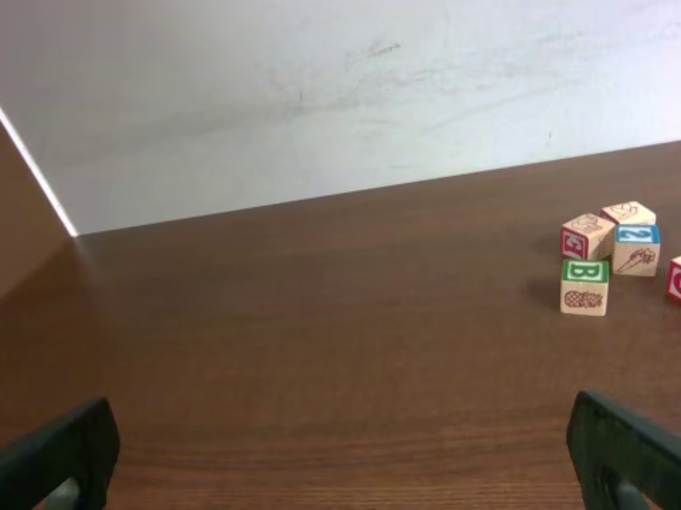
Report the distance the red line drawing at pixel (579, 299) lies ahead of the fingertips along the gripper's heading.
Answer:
The red line drawing at pixel (579, 299) is 0.217 metres ahead.
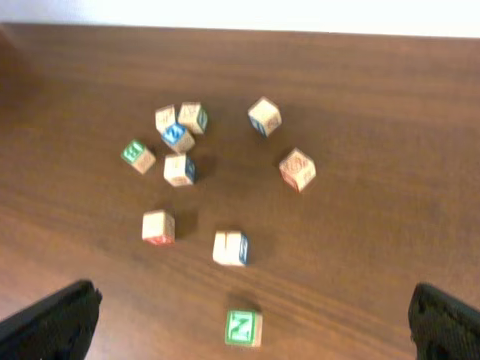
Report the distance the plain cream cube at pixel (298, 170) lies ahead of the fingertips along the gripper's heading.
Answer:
The plain cream cube at pixel (298, 170) is 0.280 metres ahead.
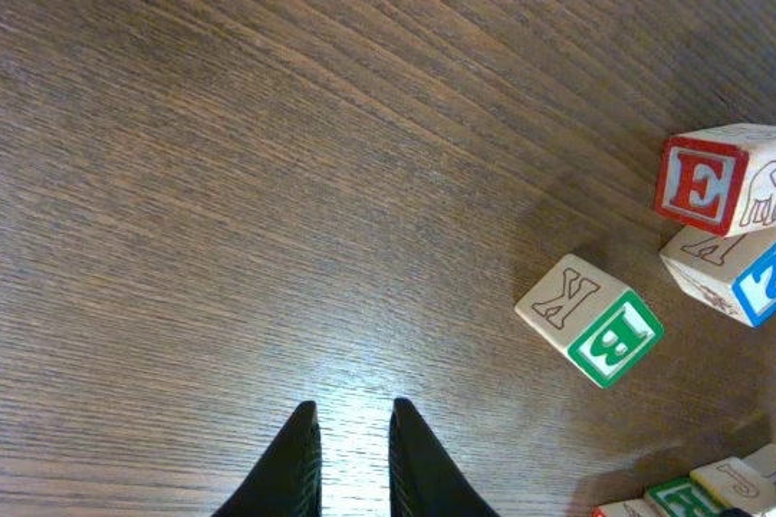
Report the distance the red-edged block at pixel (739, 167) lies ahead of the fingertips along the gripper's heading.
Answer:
The red-edged block at pixel (739, 167) is 0.069 metres ahead.
